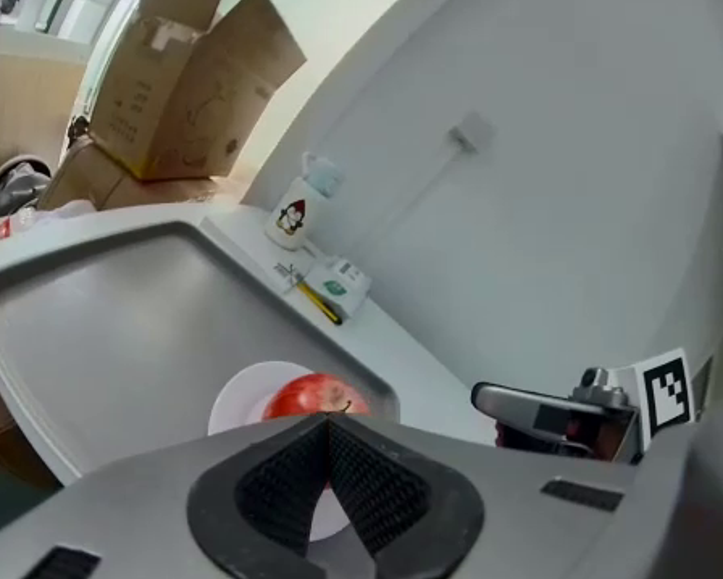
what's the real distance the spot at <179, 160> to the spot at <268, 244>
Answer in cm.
30.1 cm.

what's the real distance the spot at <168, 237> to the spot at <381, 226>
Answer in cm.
52.2 cm.

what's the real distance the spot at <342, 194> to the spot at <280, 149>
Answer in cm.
20.5 cm.

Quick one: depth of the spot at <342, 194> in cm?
63.1 cm.

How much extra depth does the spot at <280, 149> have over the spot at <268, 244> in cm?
13.6 cm.

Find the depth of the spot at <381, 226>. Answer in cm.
66.0 cm.

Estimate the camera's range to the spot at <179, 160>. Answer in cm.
41.1 cm.

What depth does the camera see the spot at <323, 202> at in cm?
43.3 cm.

